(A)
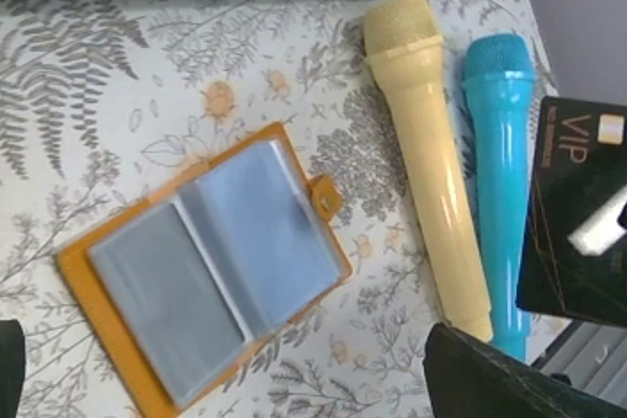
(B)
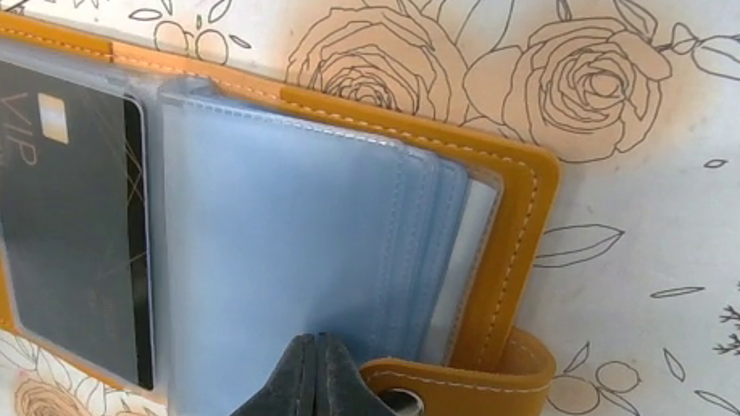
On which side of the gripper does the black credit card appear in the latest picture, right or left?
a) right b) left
b
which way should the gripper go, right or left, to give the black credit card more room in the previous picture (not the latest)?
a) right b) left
b
